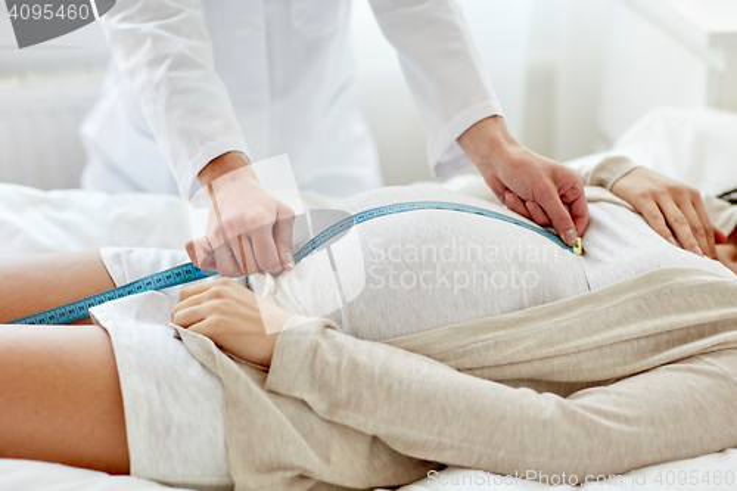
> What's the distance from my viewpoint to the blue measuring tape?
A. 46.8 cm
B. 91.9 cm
B. 91.9 cm
